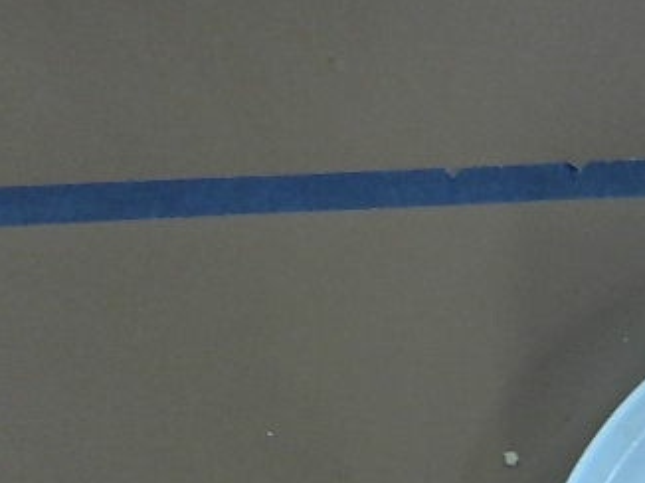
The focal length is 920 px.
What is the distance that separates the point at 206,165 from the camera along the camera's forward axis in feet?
0.771

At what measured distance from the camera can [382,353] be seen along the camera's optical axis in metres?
0.228

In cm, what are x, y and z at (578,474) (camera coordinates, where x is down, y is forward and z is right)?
(5.5, 20.9, 6.0)

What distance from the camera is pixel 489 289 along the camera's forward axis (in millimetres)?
229

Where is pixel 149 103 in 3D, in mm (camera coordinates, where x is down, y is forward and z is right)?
(-34, 237, -42)

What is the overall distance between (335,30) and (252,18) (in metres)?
0.021

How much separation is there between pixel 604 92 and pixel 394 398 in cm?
9.5

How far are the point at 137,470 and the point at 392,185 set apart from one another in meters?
0.094

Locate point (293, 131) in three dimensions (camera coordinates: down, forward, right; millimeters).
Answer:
(-27, 235, -7)

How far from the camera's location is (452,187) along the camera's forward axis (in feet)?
0.764

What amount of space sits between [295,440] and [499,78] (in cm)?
10.5

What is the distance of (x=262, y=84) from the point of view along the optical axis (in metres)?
0.237

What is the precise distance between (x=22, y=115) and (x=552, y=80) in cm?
13.2

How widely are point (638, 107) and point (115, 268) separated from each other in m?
0.138

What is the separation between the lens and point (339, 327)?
0.229 metres

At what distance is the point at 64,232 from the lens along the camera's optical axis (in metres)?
0.234

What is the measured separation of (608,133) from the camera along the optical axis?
233 mm

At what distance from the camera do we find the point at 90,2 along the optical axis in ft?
0.790
